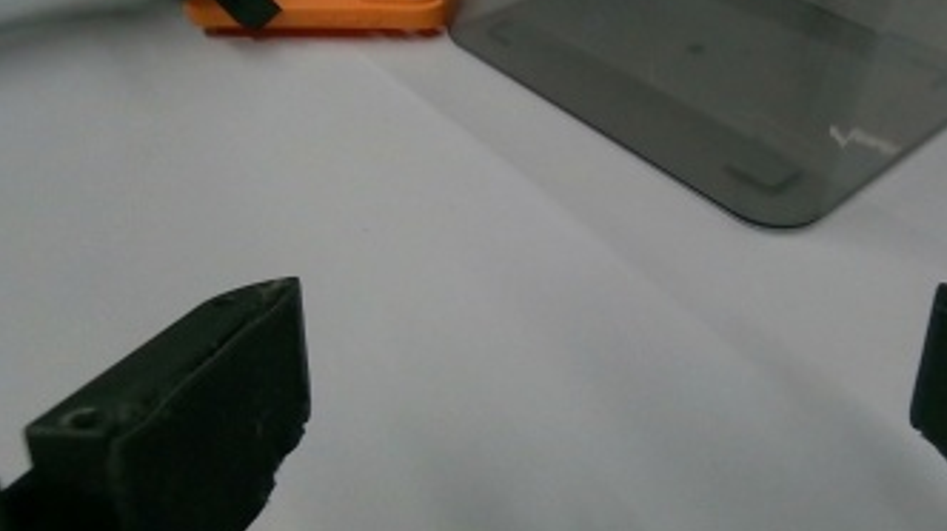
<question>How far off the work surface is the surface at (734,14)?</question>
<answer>2.8 inches</answer>
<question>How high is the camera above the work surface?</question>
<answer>5.9 inches</answer>
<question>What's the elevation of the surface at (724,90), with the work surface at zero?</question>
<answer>1.8 inches</answer>
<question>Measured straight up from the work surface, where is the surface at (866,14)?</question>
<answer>3.0 inches</answer>
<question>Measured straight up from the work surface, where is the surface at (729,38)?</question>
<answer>2.5 inches</answer>
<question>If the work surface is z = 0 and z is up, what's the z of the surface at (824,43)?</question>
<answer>2.7 inches</answer>
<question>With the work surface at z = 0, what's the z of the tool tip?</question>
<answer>2.6 inches</answer>
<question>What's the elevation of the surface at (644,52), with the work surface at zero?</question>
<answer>1.8 inches</answer>
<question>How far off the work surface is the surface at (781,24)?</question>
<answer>2.8 inches</answer>
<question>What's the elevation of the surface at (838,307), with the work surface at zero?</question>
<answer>0.0 inches</answer>
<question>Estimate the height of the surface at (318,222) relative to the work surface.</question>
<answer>0.0 inches</answer>
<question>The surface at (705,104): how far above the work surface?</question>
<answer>1.5 inches</answer>
